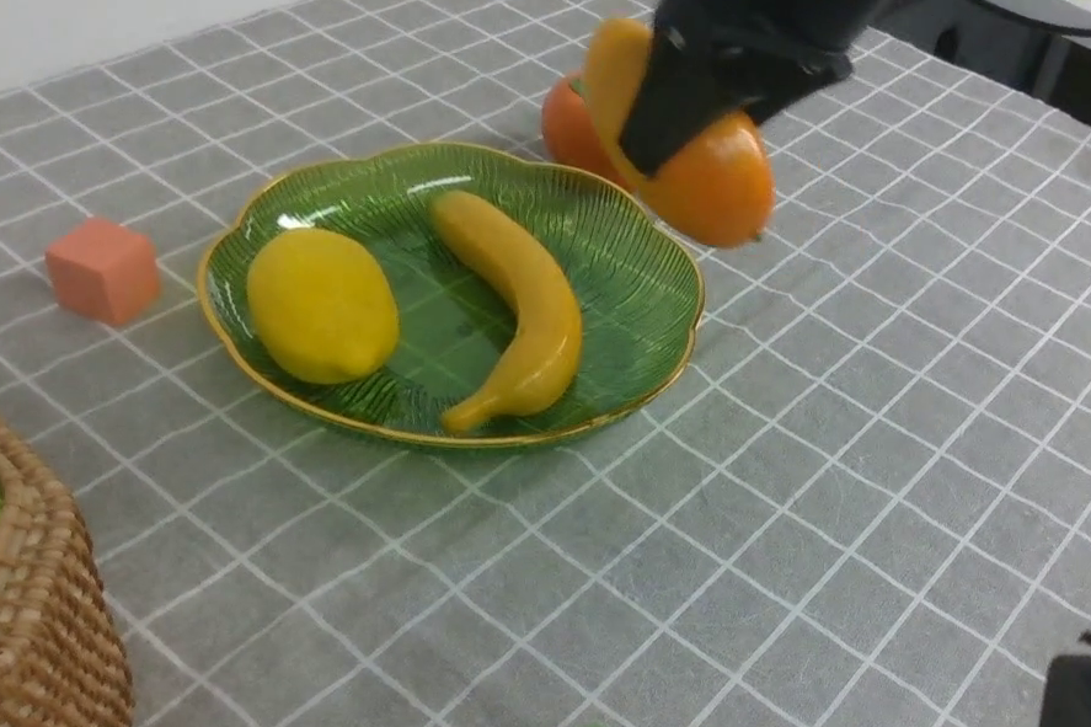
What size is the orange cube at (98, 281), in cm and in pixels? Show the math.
Real size: about 4.7 cm
Endpoints: (85, 316), (121, 225)
Size in pixels = sqrt((121 - 85)^2 + (316 - 225)^2) = 98 px
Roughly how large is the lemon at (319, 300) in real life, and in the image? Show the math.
Real size: about 7.7 cm
Endpoints: (296, 229), (347, 382)
Size in pixels = sqrt((347 - 296)^2 + (382 - 229)^2) = 161 px
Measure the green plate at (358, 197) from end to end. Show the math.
Real size: about 23.8 cm
Endpoints: (217, 240), (689, 354)
Size in pixels = sqrt((689 - 217)^2 + (354 - 240)^2) = 486 px
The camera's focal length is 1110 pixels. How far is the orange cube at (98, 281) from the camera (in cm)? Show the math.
Depth = focal length * real size / size in pixels = 1110 * 4.7 / 98 = 53.2 cm
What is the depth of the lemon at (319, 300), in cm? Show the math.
Depth = focal length * real size / size in pixels = 1110 * 7.7 / 161 = 53.1 cm
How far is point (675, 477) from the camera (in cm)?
53.3
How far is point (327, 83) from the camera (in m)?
0.739
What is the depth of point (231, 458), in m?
0.501
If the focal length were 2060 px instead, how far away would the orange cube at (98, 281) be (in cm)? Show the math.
Depth = focal length * real size / size in pixels = 2060 * 4.7 / 98 = 98.8 cm
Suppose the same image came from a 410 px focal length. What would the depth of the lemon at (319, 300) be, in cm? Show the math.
Depth = focal length * real size / size in pixels = 410 * 7.7 / 161 = 19.6 cm
